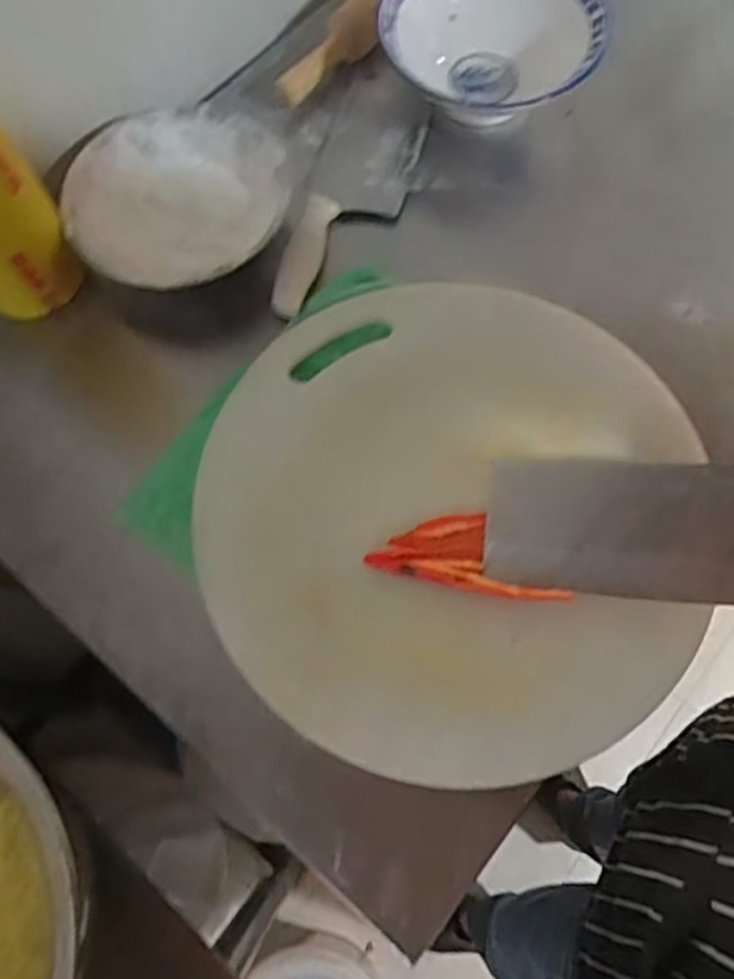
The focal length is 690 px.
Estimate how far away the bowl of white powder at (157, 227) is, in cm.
60.4
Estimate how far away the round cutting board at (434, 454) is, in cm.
49.8
